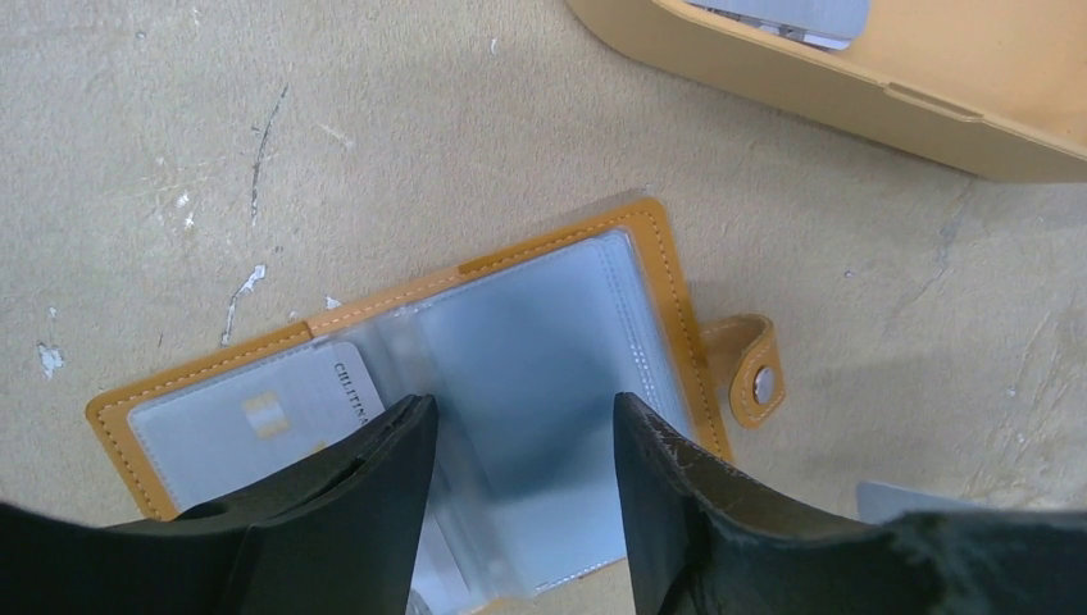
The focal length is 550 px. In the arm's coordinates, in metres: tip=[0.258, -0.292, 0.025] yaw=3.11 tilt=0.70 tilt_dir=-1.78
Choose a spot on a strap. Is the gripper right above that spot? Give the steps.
Strap: pixel (737, 336)
Spot straight below the gripper: (521, 401)
Offset right in the picture ~ 0.067 m
Offset up in the picture ~ 0.016 m
Picture right, in the arm's axes = (cos(yaw), sin(yaw)) = (cos(3.11), sin(3.11)) = (-1.000, 0.032)
Picture up, in the arm's axes = (-sin(yaw), cos(yaw)) = (-0.032, -1.000)
Move = offset right * picture right + offset up * picture up = 0.067 * (-1.000, 0.032) + 0.016 * (-0.032, -1.000) = (-0.068, -0.014) m
Target = tip + move = (0.258, -0.292) + (-0.068, -0.014) = (0.190, -0.306) m
Length of the move = sqrt((-0.068)**2 + (-0.014)**2) = 0.069 m
Lined up (within 0.02 m)? 0.069 >= 0.02, so no
